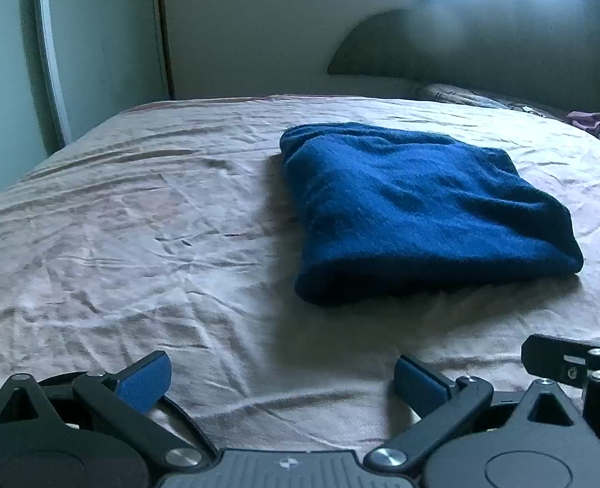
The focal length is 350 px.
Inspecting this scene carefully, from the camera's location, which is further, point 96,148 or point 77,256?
point 96,148

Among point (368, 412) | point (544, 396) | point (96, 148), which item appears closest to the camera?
point (544, 396)

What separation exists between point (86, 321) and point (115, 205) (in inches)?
6.10

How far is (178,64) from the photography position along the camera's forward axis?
4.651ft

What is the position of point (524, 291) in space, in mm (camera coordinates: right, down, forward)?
(145, 27, 189)

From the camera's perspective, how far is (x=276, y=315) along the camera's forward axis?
0.583 ft

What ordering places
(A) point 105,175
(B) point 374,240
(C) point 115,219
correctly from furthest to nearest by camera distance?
(A) point 105,175
(C) point 115,219
(B) point 374,240

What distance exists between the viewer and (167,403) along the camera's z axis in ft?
0.430

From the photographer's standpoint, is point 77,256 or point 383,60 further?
point 383,60

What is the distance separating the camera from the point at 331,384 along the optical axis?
0.469 feet

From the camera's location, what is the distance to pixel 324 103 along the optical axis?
0.652m

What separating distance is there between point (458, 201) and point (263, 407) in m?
0.188

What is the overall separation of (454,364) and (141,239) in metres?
0.225

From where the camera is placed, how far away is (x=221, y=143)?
43.5 cm

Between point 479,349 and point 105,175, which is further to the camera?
point 105,175

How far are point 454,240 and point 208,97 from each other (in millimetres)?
1577

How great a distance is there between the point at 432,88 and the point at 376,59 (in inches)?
12.34

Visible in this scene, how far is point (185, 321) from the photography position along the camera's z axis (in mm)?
173

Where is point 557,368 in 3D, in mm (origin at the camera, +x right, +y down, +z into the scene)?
(110, 49, 110)

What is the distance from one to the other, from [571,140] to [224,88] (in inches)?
55.02

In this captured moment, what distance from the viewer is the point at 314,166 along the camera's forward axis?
250mm

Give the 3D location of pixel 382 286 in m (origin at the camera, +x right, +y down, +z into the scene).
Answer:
(0.044, 0.022, 0.181)

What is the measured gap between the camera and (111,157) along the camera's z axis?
413 mm
